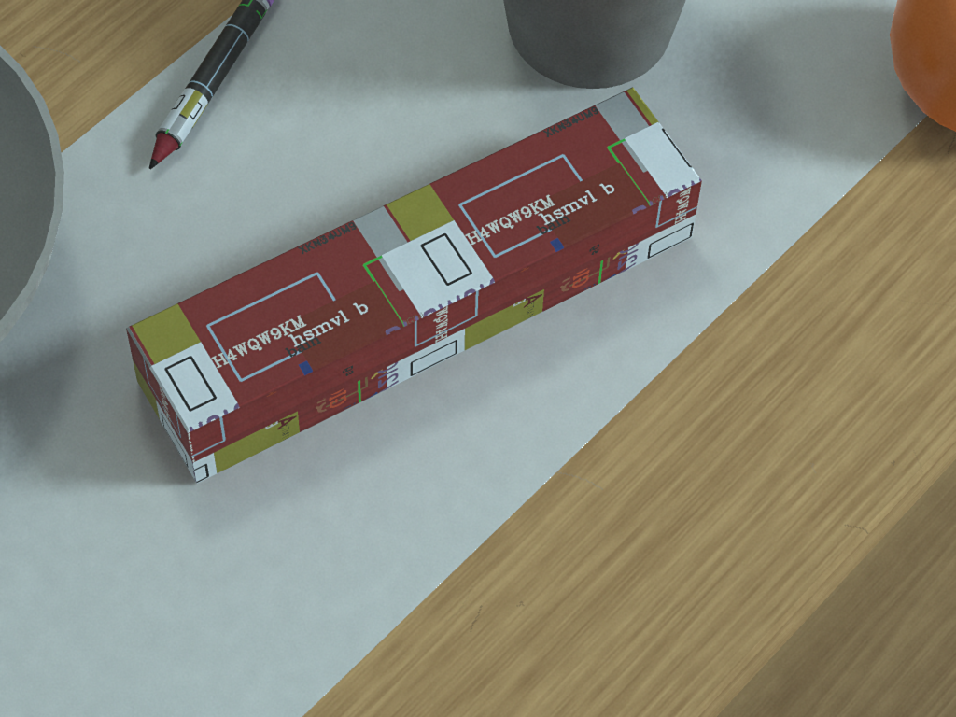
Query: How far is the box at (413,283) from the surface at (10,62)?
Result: Approximately 16.6 centimetres.
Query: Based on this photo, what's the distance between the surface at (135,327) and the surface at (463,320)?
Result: Approximately 11.3 centimetres.
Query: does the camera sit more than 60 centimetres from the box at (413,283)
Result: Yes.
